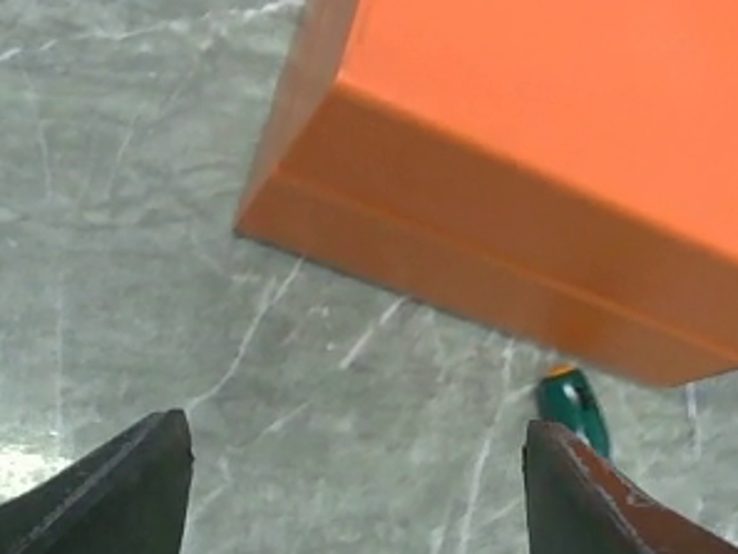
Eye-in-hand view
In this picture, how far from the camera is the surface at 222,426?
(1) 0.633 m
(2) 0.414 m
(2)
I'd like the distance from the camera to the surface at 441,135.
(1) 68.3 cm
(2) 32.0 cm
(2)
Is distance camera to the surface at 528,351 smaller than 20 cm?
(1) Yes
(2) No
(2)
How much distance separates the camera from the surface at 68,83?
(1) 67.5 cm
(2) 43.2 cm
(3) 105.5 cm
(2)
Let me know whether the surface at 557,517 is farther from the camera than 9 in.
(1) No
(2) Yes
(1)
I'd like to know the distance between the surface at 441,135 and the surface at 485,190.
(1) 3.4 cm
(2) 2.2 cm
(1)
